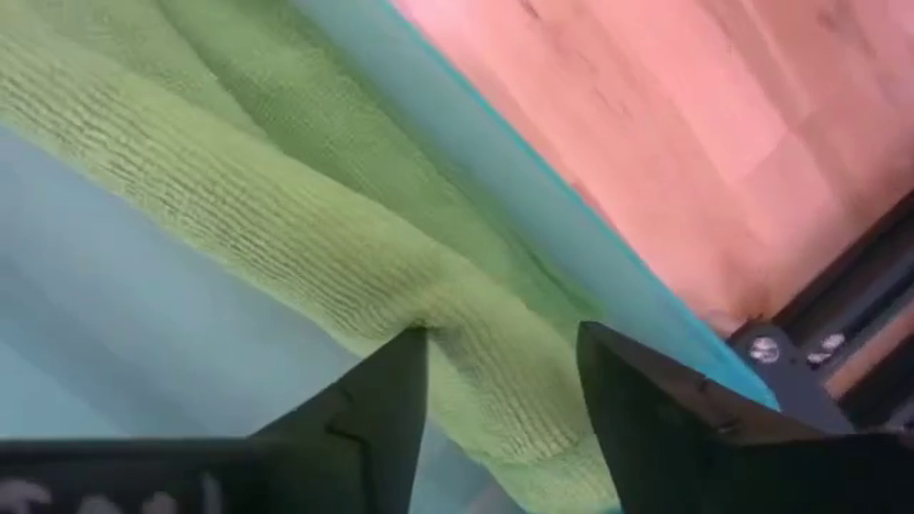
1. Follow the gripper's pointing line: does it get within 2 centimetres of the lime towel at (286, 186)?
no
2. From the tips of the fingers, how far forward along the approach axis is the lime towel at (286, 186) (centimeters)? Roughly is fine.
1 centimetre
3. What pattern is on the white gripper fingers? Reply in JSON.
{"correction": "The gripper fingers are black, not white, and have no obvious pattern."}
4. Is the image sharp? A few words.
No, somewhat blurry
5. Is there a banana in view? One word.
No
